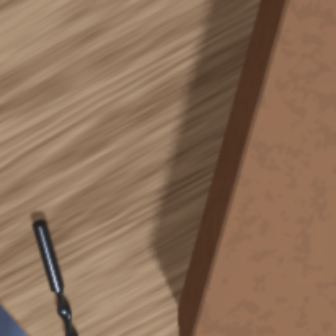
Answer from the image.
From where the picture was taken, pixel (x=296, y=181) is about 23.8 centimetres away.
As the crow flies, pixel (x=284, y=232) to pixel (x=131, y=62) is 6.3 centimetres.
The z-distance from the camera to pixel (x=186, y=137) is 27.0 centimetres.
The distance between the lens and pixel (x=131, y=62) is 26.0 centimetres.
